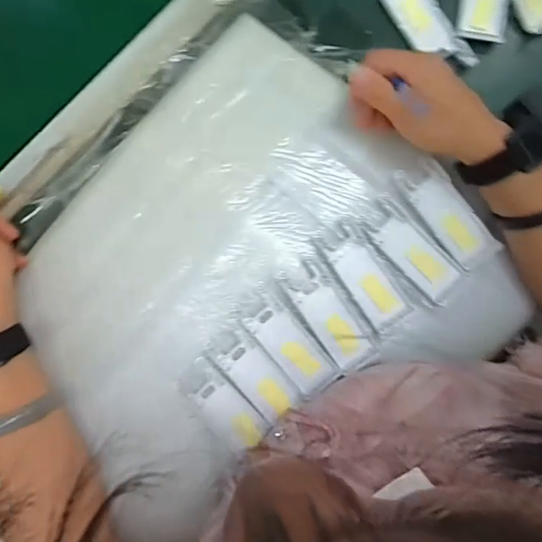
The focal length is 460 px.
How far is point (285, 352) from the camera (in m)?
0.406
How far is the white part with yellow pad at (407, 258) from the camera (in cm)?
41.1
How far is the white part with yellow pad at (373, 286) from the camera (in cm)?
40.9
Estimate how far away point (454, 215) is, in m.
0.406
